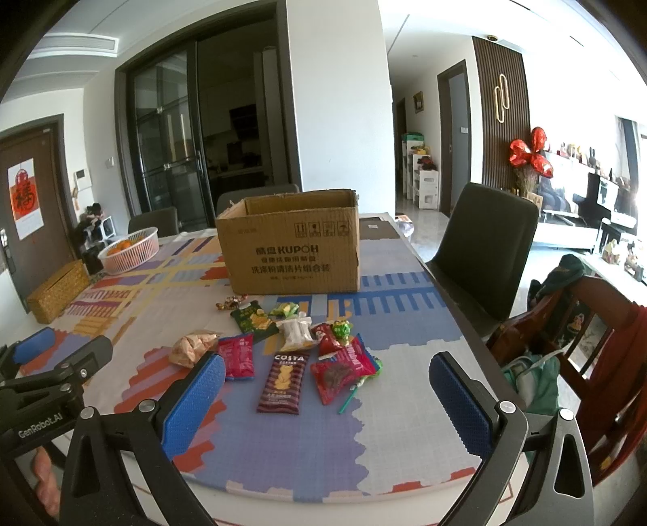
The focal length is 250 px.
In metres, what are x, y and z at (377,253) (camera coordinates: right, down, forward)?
(0.113, -0.056, 0.556)

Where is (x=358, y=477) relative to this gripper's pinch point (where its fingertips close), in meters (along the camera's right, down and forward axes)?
(0.026, 0.141, 0.040)

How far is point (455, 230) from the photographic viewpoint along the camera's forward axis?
807 millimetres

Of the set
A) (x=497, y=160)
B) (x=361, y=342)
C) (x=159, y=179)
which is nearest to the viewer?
(x=361, y=342)

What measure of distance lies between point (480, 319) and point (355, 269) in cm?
50.6

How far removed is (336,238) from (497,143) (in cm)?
258.8

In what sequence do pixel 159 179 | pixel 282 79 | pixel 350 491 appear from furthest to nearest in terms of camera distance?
pixel 159 179
pixel 282 79
pixel 350 491

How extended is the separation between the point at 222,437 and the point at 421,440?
20.3 centimetres

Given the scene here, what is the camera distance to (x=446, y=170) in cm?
310.3

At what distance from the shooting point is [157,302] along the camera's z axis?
0.448m

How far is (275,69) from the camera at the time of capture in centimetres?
120.3

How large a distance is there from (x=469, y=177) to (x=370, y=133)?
1669mm

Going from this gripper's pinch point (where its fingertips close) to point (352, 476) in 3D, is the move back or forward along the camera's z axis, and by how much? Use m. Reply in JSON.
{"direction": "forward", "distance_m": 0.041}

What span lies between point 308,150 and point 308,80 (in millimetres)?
473

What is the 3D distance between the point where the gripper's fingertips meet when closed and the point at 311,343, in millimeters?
183

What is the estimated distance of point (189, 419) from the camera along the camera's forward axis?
0.068m

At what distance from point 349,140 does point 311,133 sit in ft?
0.761

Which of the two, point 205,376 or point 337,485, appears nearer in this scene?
point 205,376

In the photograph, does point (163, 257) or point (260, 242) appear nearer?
point (260, 242)

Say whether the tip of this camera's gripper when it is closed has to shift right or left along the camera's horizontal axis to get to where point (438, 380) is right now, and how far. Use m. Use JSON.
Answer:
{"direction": "right", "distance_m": 0.047}

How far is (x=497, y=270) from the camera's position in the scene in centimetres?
61.2

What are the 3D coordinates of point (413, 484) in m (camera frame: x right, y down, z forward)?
(0.076, 0.182, 0.153)

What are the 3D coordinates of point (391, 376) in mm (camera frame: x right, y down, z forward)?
(75, 114, 270)

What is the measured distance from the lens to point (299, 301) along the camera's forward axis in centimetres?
42.0

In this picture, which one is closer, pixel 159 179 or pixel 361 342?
pixel 361 342

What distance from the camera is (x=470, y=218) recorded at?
0.736 meters

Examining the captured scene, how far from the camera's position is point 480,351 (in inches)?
10.94
